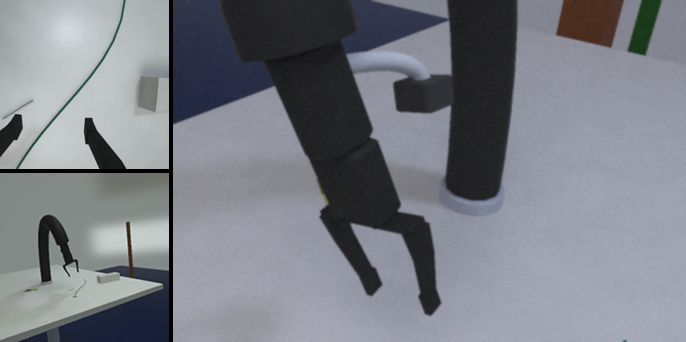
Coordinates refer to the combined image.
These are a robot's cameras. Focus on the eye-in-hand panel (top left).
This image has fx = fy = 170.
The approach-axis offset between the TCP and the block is 106 millimeters.
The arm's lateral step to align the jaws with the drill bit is 54 millimeters left.
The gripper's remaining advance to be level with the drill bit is 73 millimeters.
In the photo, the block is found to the right of the gripper.
